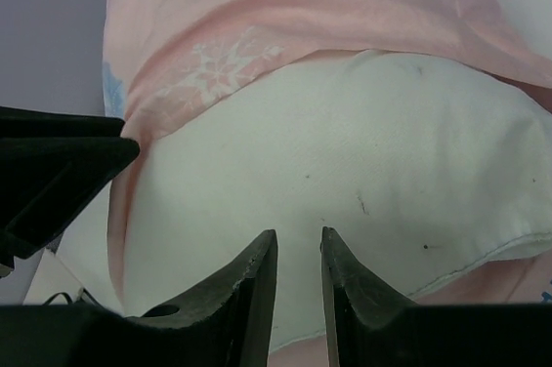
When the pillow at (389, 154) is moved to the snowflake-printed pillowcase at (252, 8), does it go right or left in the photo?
Left
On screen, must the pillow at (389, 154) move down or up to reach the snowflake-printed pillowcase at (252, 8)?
Up
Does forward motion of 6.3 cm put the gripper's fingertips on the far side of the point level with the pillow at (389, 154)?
Yes
